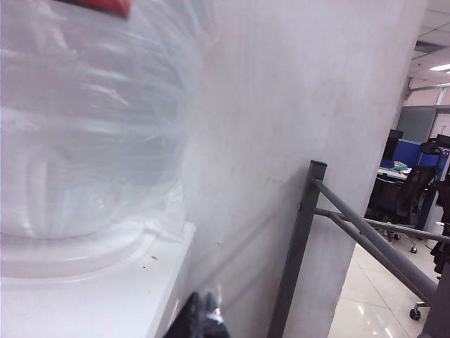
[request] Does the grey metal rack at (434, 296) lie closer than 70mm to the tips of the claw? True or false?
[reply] false
